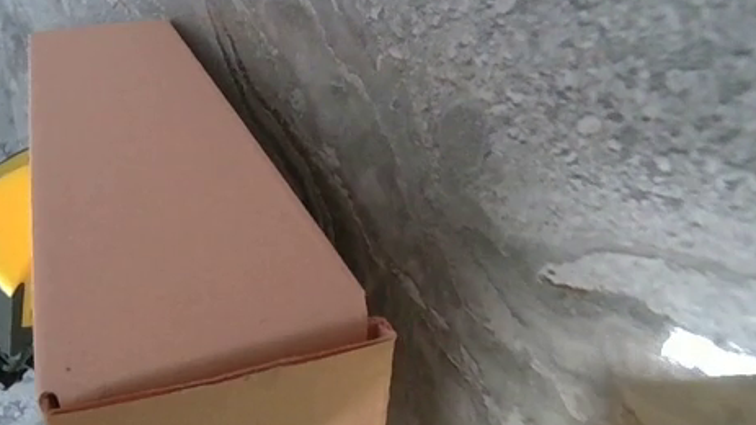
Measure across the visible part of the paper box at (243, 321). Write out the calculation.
Real span ≈ 4.4 cm
Endpoints: (35, 325), (371, 320)
Span in the image = sqrt((371 - 35)^2 + (325 - 320)^2) = 336 px
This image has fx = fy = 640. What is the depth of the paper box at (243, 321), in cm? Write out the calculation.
Distance = focal length * real span / span in the image = 640 * 4.4 / 336 = 8.4 cm
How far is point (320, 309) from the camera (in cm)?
8.5
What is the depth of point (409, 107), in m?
0.11
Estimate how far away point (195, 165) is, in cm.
11.7
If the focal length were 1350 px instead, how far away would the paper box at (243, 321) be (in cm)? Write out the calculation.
Distance = focal length * real span / span in the image = 1350 * 4.4 / 336 = 17.7 cm
